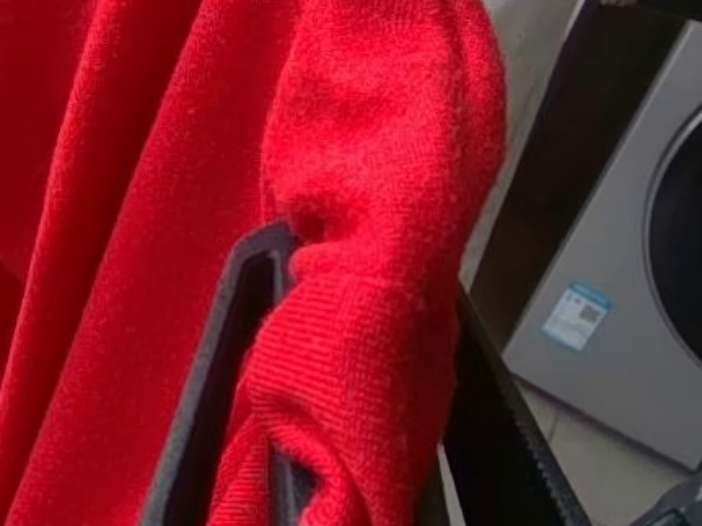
Operator: Let me know the depth of the spot at pixel (546, 297). Use feet. Roughly is fine.
Robot: Depth: 5 feet.
Operator: Depth of the spot at pixel (574, 429) from the viewer in feet? Roughly is fine.
Robot: It's about 5 feet away.
Operator: depth of the spot at pixel (673, 153)
Use feet. Roughly is fine.
Robot: Looks like 5 feet.
Operator: What is the depth value of the spot at pixel (683, 228) in feet? Roughly is fine.
Robot: The spot at pixel (683, 228) sits about 5 feet away.
Operator: How much distance lies between the spot at pixel (546, 297) and the spot at pixel (673, 153), point to point in feet? Roughly is fine.
Robot: They're about 1 foot apart.
